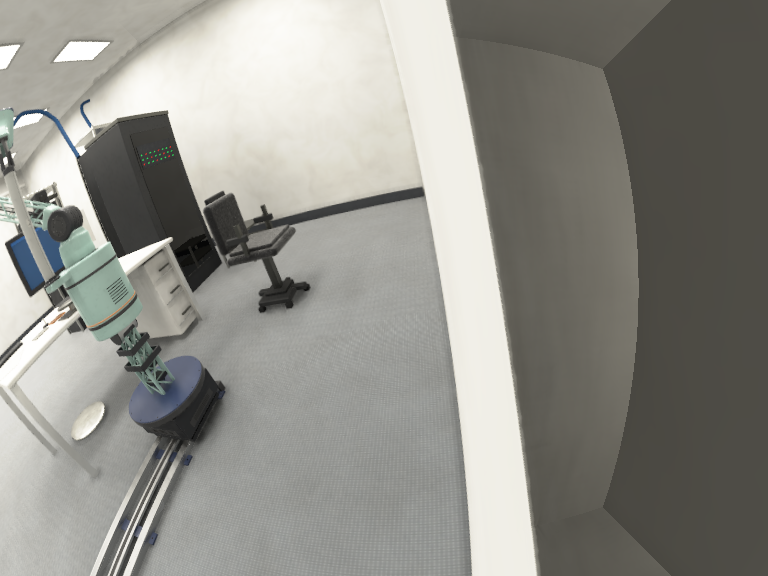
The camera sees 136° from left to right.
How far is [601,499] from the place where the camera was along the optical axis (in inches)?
6.54

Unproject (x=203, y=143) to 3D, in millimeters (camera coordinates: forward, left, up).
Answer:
(3774, 2550, 2041)

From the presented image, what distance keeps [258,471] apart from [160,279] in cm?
169.2

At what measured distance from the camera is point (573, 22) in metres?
0.113

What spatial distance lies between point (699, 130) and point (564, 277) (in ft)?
0.600

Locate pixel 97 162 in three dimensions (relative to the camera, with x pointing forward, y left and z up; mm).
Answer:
(2215, 2928, 1283)

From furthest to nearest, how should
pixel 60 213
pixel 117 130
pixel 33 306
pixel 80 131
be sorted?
pixel 33 306, pixel 80 131, pixel 117 130, pixel 60 213

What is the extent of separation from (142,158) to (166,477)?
9.315 ft

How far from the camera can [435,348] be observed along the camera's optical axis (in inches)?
61.94

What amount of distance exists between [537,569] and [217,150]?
4933 mm

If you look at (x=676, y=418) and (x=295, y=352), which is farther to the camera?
(x=295, y=352)

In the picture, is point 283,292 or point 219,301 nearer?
point 283,292

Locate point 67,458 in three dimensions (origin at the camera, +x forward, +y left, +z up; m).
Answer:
(1.201, 2.126, -1.145)

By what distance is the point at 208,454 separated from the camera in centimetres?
123.1

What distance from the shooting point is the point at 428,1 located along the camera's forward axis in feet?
0.055

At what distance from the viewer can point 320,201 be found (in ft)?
13.663

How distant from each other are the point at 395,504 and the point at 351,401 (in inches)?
21.59

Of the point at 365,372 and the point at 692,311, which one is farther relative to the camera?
the point at 365,372

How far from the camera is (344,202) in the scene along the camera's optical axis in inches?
162.25

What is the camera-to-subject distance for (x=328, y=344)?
180.0cm

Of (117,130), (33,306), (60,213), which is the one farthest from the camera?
(33,306)

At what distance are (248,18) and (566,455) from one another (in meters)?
4.846

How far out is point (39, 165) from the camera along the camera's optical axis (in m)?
3.801
